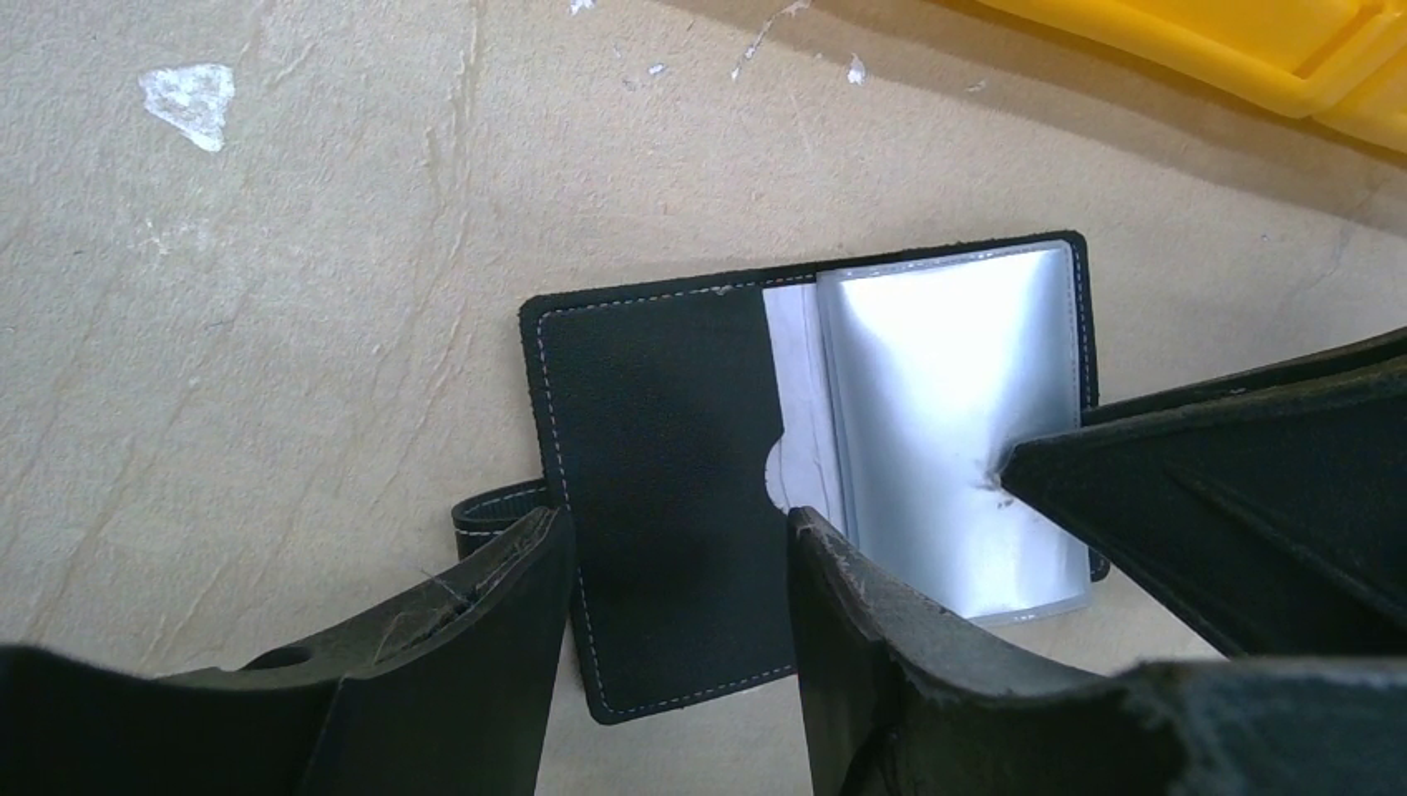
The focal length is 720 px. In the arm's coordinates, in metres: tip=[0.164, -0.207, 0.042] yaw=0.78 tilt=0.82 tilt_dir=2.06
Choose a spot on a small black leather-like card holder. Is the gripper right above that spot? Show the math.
Small black leather-like card holder: at (652, 368)
Going straight down, the gripper lands at: (651, 504)
Offset right in the picture ≈ 0.000 m
Offset up in the picture ≈ 0.033 m
Picture right, in the arm's axes = (cos(yaw), sin(yaw)) = (cos(0.78), sin(0.78)) = (0.711, 0.703)
Picture up, in the arm's axes = (-sin(yaw), cos(yaw)) = (-0.703, 0.711)
Move = offset right × picture right + offset up × picture up = 0.000 × (0.711, 0.703) + 0.033 × (-0.703, 0.711) = (-0.023, 0.023) m
Target = tip + move = (0.164, -0.207) + (-0.023, 0.023) = (0.141, -0.184) m
Length of the move = √((-0.023)² + 0.023²) = 0.033 m
Lined up (within 0.02 m)? 0.033 ≥ 0.02, so no
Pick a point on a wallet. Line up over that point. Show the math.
Wallet: at (833, 385)
Going straight down, the gripper lands at: (651, 504)
Offset right in the picture ≈ 0.047 m
Offset up in the picture ≈ 0.029 m
Picture right, in the arm's axes = (cos(yaw), sin(yaw)) = (cos(0.78), sin(0.78)) = (0.711, 0.703)
Picture up, in the arm's axes = (-sin(yaw), cos(yaw)) = (-0.703, 0.711)
Move = offset right × picture right + offset up × picture up = 0.047 × (0.711, 0.703) + 0.029 × (-0.703, 0.711) = (0.013, 0.054) m
Target = tip + move = (0.164, -0.207) + (0.013, 0.054) = (0.177, -0.153) m
Length of the move = √(0.013² + 0.054²) = 0.056 m
Lined up before the move (within 0.02 m)? 0.056 ≥ 0.02, so no
